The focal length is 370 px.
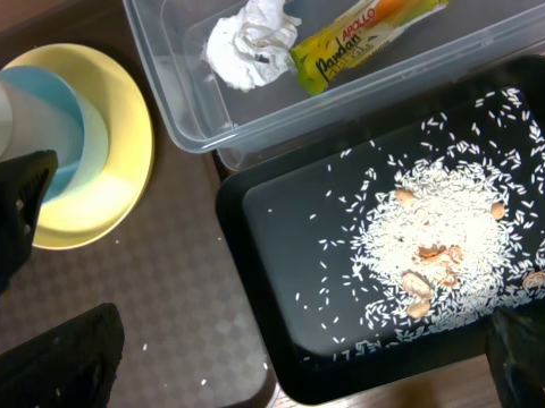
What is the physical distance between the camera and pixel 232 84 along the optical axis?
30.7 cm

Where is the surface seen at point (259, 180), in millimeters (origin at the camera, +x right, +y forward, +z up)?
(-10, 318, 20)

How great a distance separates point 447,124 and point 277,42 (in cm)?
15.1

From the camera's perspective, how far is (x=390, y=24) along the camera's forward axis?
27.6 centimetres

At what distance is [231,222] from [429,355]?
0.620 feet

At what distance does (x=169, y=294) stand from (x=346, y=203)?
0.18m

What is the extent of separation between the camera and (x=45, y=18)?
0.37 meters

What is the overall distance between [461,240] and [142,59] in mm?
266

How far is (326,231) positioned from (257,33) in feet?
0.55

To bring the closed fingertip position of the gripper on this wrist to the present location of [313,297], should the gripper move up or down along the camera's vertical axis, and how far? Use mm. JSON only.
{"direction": "down", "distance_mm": 45}

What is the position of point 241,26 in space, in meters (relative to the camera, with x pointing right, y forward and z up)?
(-0.023, 0.279, 0.134)

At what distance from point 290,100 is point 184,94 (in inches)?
3.73

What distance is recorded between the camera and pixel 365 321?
30.2 cm

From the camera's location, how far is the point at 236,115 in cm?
32.5

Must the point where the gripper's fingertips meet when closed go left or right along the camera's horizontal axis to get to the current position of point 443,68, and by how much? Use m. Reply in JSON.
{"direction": "right", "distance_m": 0.102}

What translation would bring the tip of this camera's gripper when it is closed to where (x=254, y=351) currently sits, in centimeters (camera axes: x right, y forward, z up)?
(-2.2, 22.6, -9.4)

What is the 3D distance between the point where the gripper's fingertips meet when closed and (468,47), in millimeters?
196

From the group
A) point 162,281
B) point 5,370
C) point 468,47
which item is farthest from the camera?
point 162,281

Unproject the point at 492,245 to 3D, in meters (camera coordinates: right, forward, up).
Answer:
(0.174, 0.279, -0.033)

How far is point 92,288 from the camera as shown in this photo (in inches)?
14.09

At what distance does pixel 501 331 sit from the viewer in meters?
0.08

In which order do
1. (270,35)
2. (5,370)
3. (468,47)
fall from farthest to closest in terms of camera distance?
(270,35)
(468,47)
(5,370)

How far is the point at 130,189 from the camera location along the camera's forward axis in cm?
34.3

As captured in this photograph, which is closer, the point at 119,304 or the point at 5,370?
the point at 5,370

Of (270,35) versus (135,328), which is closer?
(270,35)

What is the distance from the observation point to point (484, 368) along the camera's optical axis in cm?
28.0

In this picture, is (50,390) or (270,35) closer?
(50,390)
